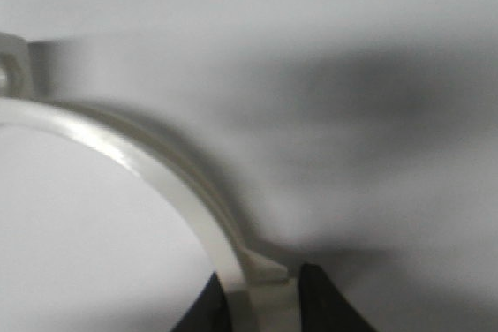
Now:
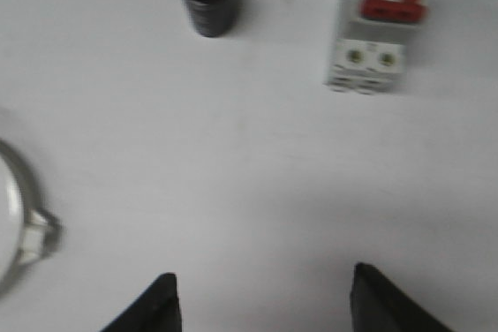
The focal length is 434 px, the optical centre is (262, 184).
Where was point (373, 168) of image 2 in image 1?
out of view
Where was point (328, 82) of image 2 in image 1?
out of view
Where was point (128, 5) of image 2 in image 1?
out of view
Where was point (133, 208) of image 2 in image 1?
[461, 189]
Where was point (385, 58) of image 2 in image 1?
out of view
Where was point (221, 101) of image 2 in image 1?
out of view
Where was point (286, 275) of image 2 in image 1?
out of view
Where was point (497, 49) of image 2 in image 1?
out of view
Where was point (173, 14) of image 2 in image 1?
out of view
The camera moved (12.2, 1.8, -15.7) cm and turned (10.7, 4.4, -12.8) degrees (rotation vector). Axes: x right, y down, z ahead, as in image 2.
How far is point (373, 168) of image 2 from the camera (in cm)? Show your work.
In image 1: out of view, so can't triangulate
Depth ≈ 28.0 cm
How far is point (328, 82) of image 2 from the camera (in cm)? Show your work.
In image 1: out of view, so can't triangulate
Depth ≈ 27.3 cm
